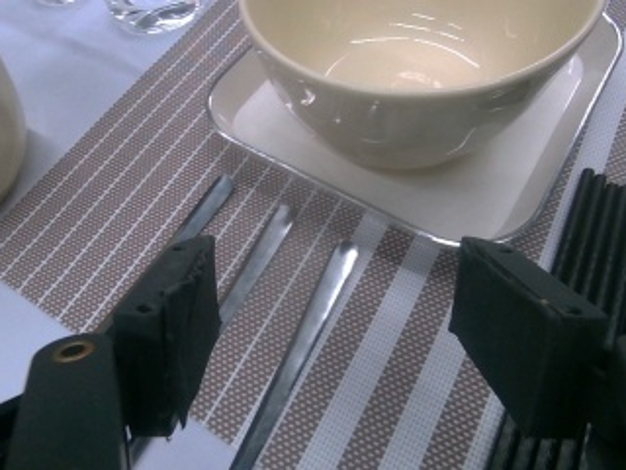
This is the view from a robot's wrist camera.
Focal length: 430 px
<question>What distance separates the small square plate near (507, 187) from the camera? Answer in a sentence.</question>
<answer>Relative to the camera, the small square plate near (507, 187) sits at a depth of 18.0 centimeters.</answer>
<question>The cream bowl near (417, 69) farther than the surface at (274, 333) by? Answer in a sentence.</question>
<answer>From the viewpoint, the cream bowl near (417, 69) is farther than the surface at (274, 333) by approximately 4.1 centimeters.</answer>
<question>What's nearer the camera in this picture, the surface at (470, 65) or the surface at (317, 279)? Answer in a sentence.</question>
<answer>In the comparison between the surface at (470, 65) and the surface at (317, 279), the closer to the camera is the surface at (317, 279).</answer>
<question>I need to know: is the surface at (445, 208) over 40 centimeters from the camera? (Y/N)</question>
<answer>N</answer>
<question>How far away does the surface at (59, 218) sit from the point where this was shot? Answer in a sentence.</question>
<answer>The picture puts the surface at (59, 218) at a depth of 19.2 centimeters.</answer>
<question>what is distance between the cream bowl near (417, 69) and the small square plate near (507, 187)
Answer in a sentence.</question>
<answer>A string stretched from the cream bowl near (417, 69) to the small square plate near (507, 187) would measure 6.9 centimeters.</answer>
<question>How far is the surface at (251, 118) from me, looking through this camera? Answer in a sentence.</question>
<answer>From the viewpoint of this photo, the surface at (251, 118) is 20.9 centimeters away.</answer>
